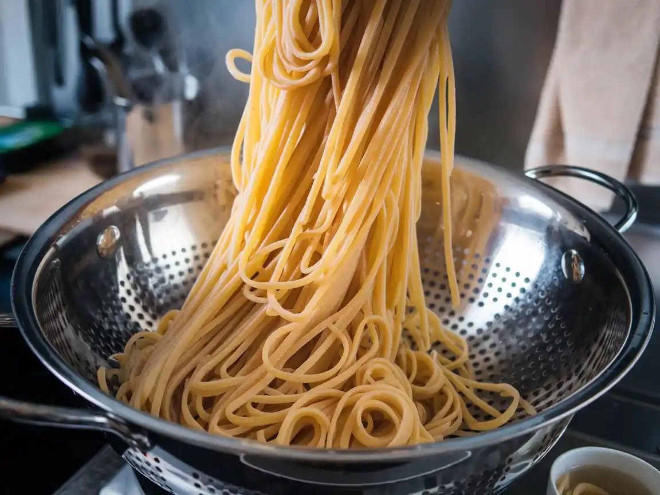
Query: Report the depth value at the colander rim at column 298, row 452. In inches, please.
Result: 13.5 inches
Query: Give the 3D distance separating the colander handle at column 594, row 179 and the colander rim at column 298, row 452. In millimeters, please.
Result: 257 millimeters
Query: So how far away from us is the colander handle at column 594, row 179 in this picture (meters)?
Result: 0.506 meters
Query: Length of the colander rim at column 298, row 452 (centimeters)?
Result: 25.5 centimeters
